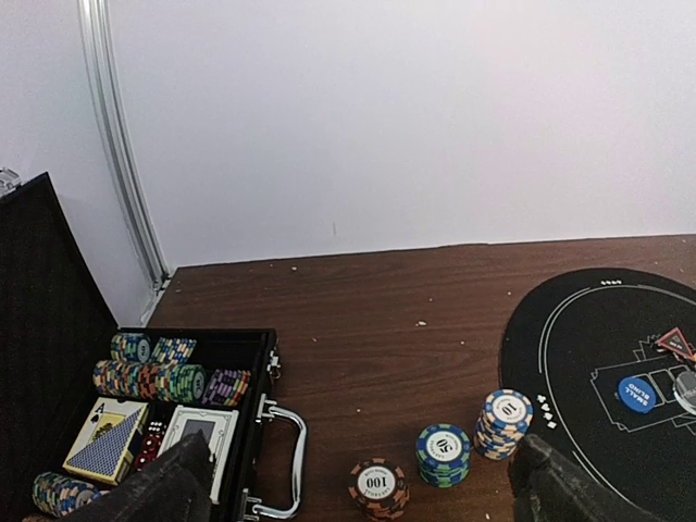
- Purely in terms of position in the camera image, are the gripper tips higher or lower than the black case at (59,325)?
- Lower
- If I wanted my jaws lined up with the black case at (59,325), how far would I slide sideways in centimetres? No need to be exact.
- Left by 31 centimeters
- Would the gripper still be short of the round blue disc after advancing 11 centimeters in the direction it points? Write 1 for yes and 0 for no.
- 1
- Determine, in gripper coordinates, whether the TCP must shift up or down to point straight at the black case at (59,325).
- Down
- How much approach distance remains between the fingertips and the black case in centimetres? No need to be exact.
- 17 centimeters
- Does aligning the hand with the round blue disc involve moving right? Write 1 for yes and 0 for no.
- 1
